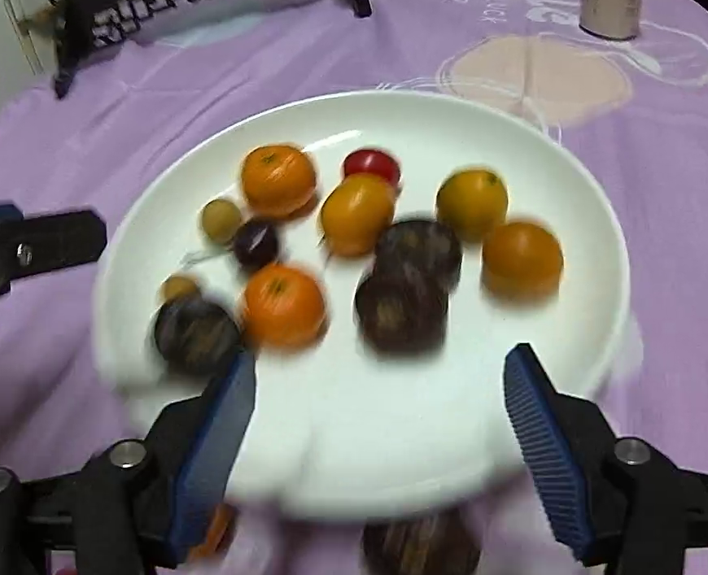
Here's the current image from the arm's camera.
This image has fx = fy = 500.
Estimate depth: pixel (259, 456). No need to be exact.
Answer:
8 in
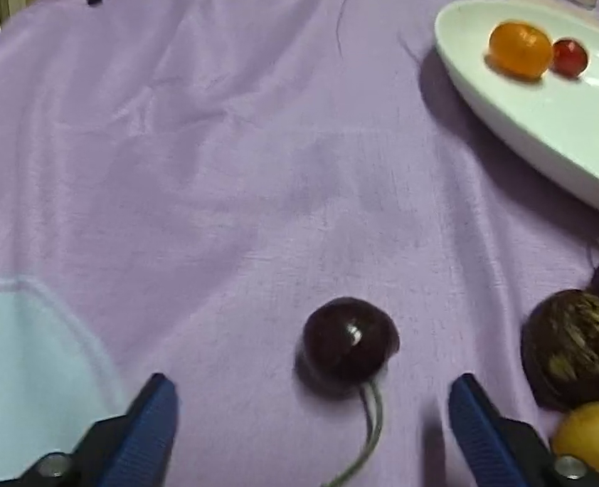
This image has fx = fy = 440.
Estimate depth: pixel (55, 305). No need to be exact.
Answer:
6 in
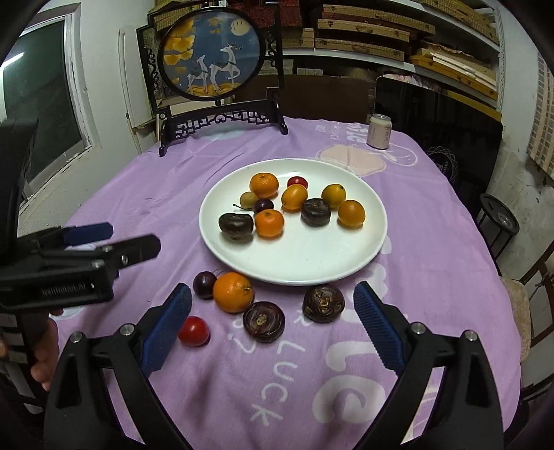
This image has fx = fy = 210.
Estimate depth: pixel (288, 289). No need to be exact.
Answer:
9 in
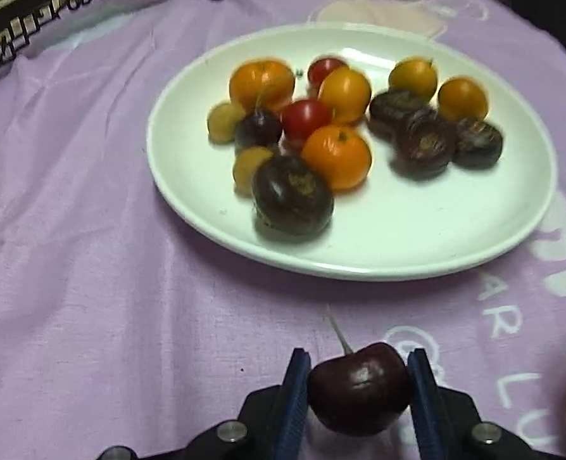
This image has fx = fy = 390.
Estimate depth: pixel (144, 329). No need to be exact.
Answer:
7 in
